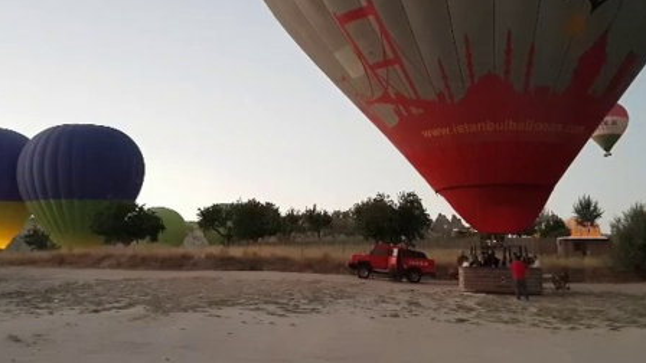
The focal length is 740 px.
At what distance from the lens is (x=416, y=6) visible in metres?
19.2

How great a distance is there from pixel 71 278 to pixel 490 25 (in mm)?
20034

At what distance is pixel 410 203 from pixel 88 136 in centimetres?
2656

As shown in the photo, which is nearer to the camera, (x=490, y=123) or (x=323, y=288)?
(x=490, y=123)

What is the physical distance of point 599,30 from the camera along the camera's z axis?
19.3 metres

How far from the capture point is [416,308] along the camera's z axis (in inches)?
739

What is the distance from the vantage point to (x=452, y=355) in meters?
12.0

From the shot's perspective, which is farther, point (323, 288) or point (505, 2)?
point (323, 288)

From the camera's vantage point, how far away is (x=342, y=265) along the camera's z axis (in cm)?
3475

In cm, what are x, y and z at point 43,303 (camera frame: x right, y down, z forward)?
(-754, 330, 1972)

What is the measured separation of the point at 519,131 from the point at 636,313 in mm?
5308

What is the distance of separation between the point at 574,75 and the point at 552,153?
2109mm

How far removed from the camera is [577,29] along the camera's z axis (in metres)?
19.1

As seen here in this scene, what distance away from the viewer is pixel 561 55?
1927 centimetres

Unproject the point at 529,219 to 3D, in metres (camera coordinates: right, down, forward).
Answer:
(5.66, 1.04, 20.69)

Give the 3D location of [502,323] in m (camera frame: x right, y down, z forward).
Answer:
(3.88, 3.07, 16.40)

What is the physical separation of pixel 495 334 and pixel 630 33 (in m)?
9.89

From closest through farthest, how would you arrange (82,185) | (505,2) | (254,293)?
(505,2), (254,293), (82,185)

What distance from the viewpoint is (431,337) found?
45.5ft

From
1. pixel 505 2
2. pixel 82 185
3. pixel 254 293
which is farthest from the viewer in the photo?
pixel 82 185

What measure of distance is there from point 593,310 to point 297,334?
9274mm

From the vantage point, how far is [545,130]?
19.7m

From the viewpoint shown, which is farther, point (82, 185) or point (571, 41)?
point (82, 185)
